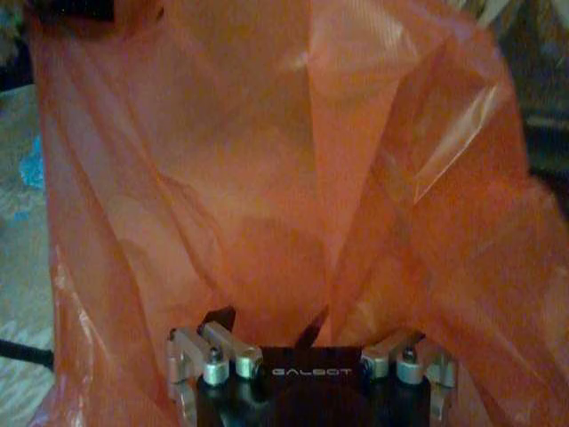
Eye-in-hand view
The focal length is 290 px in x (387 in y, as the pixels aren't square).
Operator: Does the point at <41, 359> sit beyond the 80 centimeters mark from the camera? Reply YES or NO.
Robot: NO.
